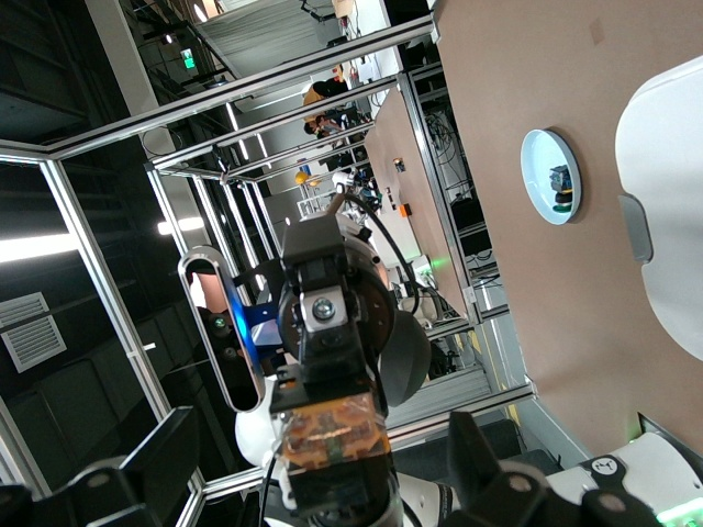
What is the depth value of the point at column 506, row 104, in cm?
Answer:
Estimated at 90.2 centimetres.
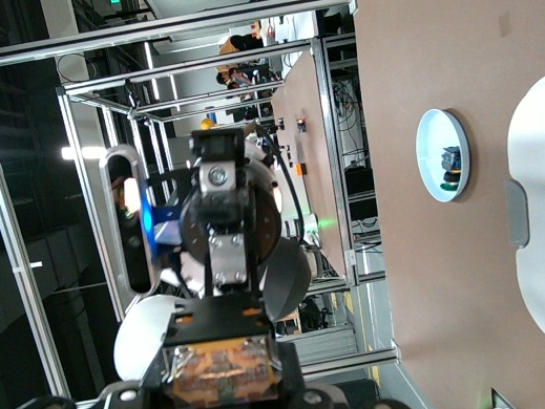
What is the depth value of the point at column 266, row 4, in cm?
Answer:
Estimated at 120.0 centimetres.
